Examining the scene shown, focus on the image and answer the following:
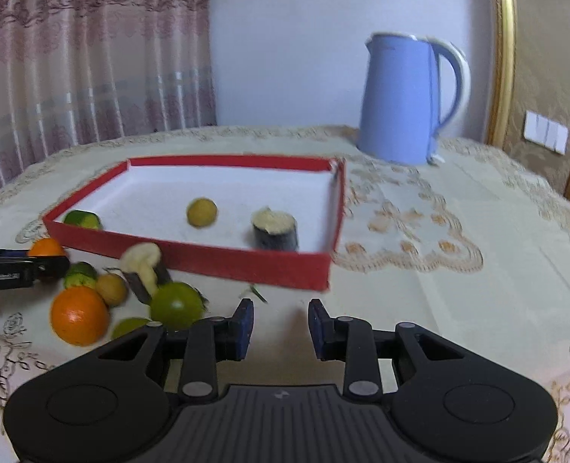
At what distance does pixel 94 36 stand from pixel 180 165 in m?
0.938

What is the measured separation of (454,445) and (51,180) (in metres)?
0.681

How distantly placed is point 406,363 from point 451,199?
1.108 ft

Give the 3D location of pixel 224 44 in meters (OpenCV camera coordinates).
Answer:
(-0.284, -0.896, 1.118)

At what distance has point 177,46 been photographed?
3.429 feet

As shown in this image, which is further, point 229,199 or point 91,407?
point 229,199

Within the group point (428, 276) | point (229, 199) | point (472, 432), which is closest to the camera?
point (472, 432)

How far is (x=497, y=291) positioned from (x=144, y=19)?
1382mm

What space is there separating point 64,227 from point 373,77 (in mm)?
500

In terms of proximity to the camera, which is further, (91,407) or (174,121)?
(174,121)

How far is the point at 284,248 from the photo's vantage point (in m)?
0.221

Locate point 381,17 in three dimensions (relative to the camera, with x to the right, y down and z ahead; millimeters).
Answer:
(358, -789, 779)

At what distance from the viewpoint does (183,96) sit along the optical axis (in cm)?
120.4

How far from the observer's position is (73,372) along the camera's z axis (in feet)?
0.164

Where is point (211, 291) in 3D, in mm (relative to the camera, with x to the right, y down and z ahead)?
(-55, 45, 205)

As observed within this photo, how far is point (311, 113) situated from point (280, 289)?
1.082 m

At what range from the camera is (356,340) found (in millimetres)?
80

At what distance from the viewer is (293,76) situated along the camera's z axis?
107.8 centimetres

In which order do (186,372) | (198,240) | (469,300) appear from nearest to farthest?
(186,372) → (469,300) → (198,240)

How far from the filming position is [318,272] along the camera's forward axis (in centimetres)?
19.2

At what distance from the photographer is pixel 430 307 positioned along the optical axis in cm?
18.6

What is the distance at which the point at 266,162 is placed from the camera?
14.00 inches

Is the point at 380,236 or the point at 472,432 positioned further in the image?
the point at 380,236
